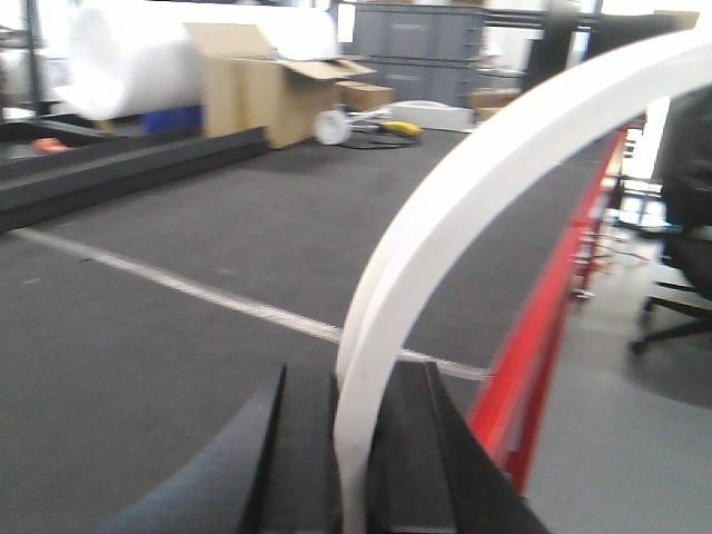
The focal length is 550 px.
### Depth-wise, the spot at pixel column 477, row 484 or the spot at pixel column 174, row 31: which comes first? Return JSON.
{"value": "spot at pixel column 477, row 484"}

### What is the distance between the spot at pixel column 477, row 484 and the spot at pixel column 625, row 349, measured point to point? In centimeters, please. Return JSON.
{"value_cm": 227.5}

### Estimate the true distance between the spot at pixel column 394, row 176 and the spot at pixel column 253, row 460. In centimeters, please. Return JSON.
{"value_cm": 140.6}

